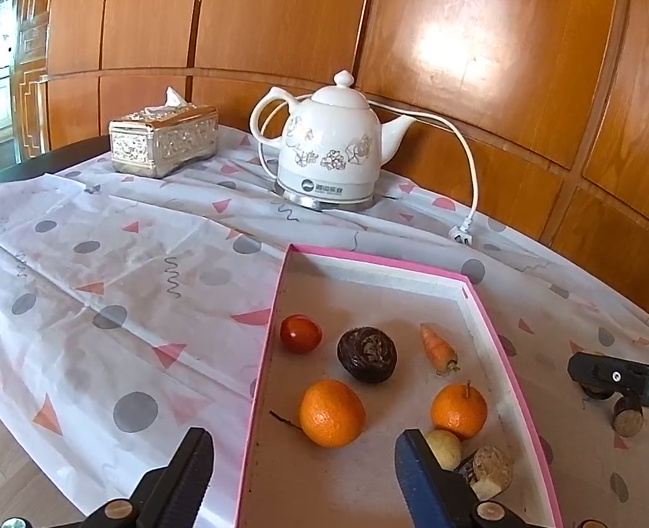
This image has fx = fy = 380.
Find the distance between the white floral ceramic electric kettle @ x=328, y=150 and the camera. 49.2 cm.
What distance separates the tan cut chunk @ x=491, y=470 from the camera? 18.7 cm.
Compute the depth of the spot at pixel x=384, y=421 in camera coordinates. 23.8 cm.
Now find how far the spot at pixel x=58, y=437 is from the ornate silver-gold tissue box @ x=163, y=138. 48.0 cm.
